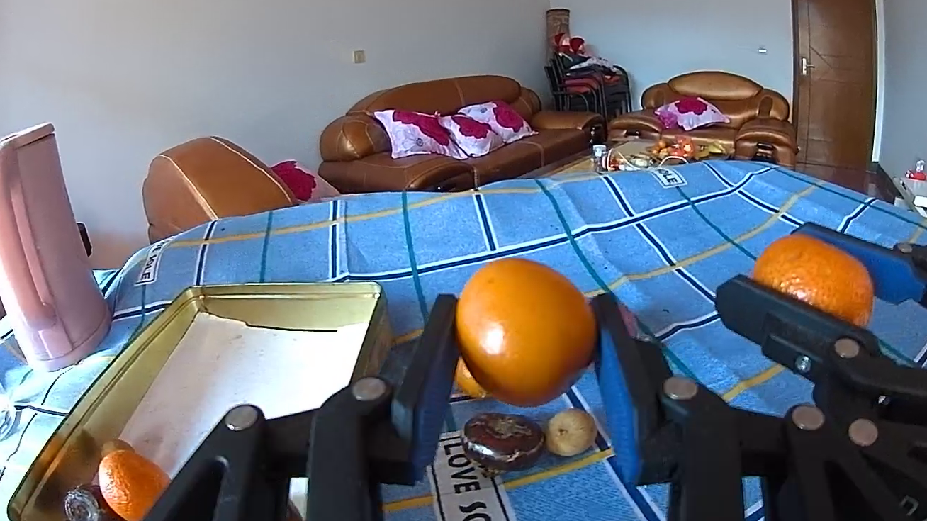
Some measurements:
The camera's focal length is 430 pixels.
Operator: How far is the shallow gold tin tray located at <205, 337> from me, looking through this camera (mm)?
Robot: 277
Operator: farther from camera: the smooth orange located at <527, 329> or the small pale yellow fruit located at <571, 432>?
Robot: small pale yellow fruit
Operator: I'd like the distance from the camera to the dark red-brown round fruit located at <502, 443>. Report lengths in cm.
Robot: 18.7
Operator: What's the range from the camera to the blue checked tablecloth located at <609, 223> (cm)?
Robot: 44.2
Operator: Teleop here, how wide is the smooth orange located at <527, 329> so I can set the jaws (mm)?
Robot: 35
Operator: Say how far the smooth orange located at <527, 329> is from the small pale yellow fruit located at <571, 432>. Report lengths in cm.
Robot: 14.1
